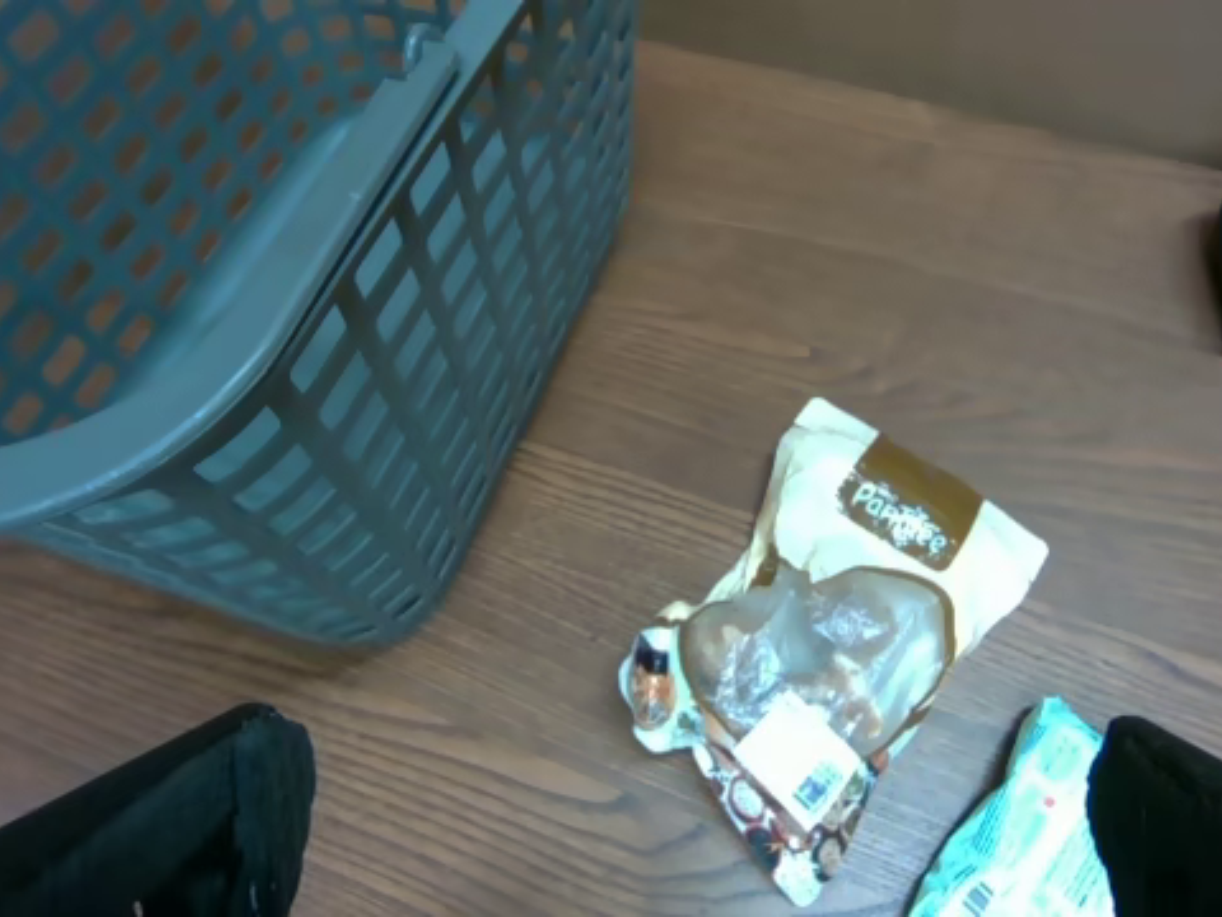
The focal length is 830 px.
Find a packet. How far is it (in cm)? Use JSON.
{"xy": [777, 678], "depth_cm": 38.7}
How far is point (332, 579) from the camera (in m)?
0.31
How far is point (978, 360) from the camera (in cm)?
51.6
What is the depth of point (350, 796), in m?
0.40
